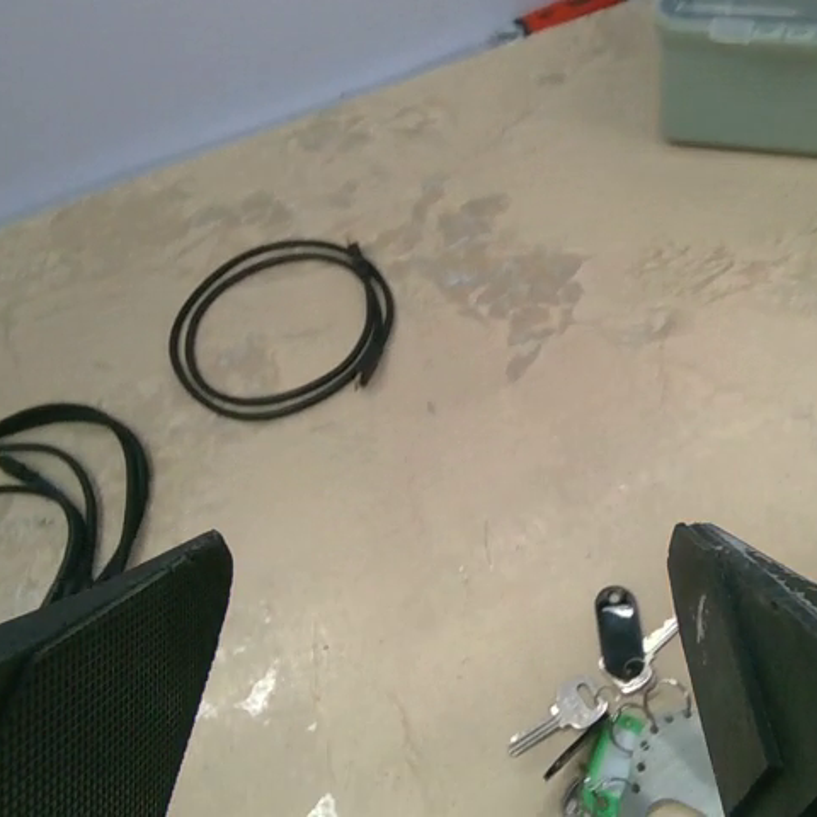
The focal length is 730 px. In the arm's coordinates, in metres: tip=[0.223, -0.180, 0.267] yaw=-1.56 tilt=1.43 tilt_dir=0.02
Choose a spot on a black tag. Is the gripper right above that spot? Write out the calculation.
Black tag: pixel (617, 623)
Spot straight below the gripper: (527, 749)
Offset right in the picture ≈ 0.050 m
Offset up in the picture ≈ 0.059 m
Picture right, in the arm's axes = (cos(yaw), sin(yaw)) = (cos(-1.56), sin(-1.56)) = (0.011, -1.000)
Picture up, in the arm's axes = (-sin(yaw), cos(yaw)) = (1.000, 0.011)
Move = offset right × picture right + offset up × picture up = 0.050 × (0.011, -1.000) + 0.059 × (1.000, 0.011) = (0.060, -0.049) m
Goal = tip + move = (0.223, -0.180) + (0.060, -0.049) = (0.283, -0.229) m
Distance to move = √(0.060² + (-0.049)²) = 0.077 m
Lined up (within 0.02 m)? 0.077 ≥ 0.02, so no
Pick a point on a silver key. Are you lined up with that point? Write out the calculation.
Silver key: pixel (559, 715)
Spot straight below the gripper: (527, 749)
Offset right in the picture ≈ 0.016 m
Offset up in the picture ≈ 0.015 m
Picture right, in the arm's axes = (cos(yaw), sin(yaw)) = (cos(-1.56), sin(-1.56)) = (0.011, -1.000)
Picture up, in the arm's axes = (-sin(yaw), cos(yaw)) = (1.000, 0.011)
Move = offset right × picture right + offset up × picture up = 0.016 × (0.011, -1.000) + 0.015 × (1.000, 0.011) = (0.015, -0.016) m
Goal = tip + move = (0.223, -0.180) + (0.015, -0.016) = (0.238, -0.196) m
Distance to move = √(0.015² + (-0.016)²) = 0.022 m
Lined up (within 0.02 m)? 0.022 ≥ 0.02, so no
